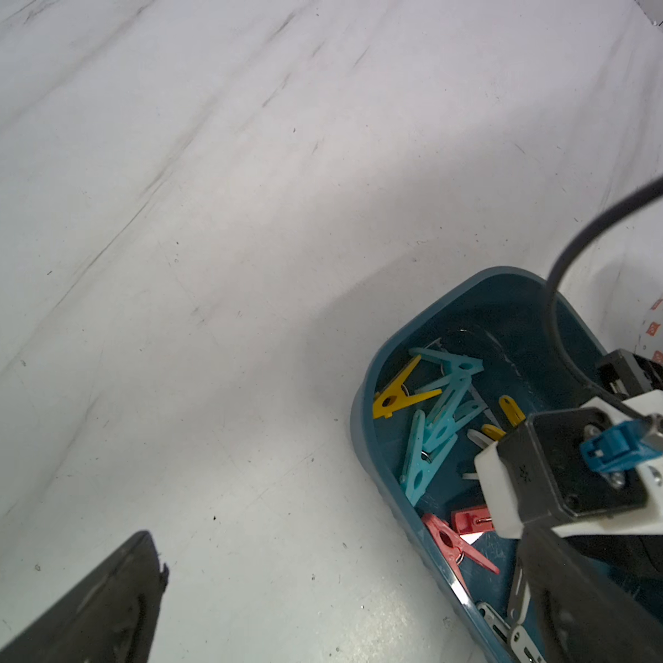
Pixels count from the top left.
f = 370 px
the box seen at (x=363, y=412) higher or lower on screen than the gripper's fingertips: higher
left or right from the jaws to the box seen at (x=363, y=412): right
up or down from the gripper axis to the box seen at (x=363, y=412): down
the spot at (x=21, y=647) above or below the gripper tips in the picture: below
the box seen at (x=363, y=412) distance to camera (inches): 7.2
